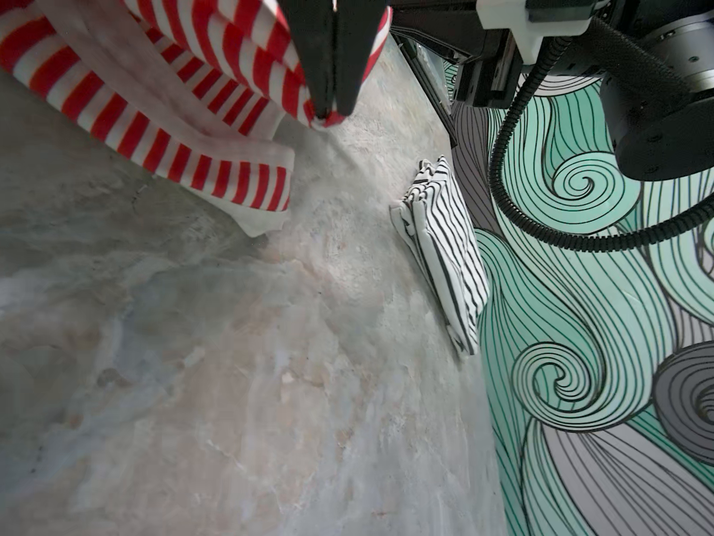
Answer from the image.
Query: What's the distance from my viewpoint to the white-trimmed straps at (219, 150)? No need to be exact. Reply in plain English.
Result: 13 cm, roughly.
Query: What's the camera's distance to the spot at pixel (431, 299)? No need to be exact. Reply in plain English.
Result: That's 34 cm.
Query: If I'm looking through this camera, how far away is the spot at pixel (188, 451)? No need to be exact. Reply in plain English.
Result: Around 11 cm.
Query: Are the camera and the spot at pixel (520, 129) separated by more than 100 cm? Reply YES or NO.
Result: NO
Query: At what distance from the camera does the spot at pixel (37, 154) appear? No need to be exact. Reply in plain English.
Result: I'd say 10 cm.
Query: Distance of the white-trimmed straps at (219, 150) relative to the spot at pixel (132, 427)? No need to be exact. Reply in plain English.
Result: About 11 cm.
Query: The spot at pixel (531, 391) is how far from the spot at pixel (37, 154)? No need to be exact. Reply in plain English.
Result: 57 cm or so.
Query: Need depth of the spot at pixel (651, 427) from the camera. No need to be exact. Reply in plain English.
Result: The spot at pixel (651, 427) sits about 40 cm away.
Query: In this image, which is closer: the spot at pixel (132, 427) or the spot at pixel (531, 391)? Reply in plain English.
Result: That would be the spot at pixel (132, 427).
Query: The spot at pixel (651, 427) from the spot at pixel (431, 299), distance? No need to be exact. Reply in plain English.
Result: The distance is about 34 cm.
